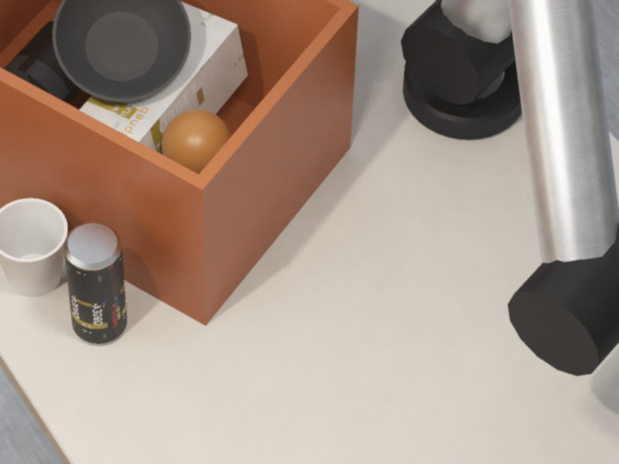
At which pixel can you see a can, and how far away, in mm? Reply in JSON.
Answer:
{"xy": [96, 282], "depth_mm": 2146}

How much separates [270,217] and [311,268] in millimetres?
69

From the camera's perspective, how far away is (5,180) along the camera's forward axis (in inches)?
89.45

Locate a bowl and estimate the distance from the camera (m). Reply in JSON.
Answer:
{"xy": [121, 46], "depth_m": 2.233}

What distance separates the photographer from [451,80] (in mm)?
2327

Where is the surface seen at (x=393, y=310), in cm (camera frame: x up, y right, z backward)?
(-7.6, 8.1, -226.6)

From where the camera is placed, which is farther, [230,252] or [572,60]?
[230,252]

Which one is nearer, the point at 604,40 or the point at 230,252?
the point at 230,252

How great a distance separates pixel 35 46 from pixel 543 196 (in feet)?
1.908

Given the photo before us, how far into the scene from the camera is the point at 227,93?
2292 millimetres

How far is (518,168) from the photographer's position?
2370 millimetres

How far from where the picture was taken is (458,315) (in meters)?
2.264

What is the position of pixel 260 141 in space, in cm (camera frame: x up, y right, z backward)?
(8.2, -4.5, -214.2)

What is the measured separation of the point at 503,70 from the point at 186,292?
0.398m

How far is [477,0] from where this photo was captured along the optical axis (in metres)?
2.241

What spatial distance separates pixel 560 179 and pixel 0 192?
578 mm

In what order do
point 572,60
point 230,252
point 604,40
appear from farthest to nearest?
point 604,40
point 230,252
point 572,60

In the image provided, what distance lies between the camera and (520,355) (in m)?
2.239

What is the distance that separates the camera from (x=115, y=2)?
223.5 centimetres
